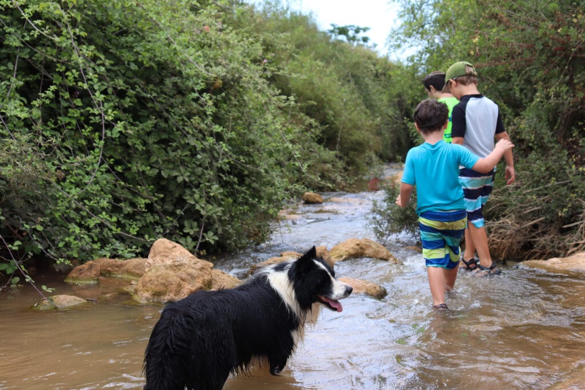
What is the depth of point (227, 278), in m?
6.445
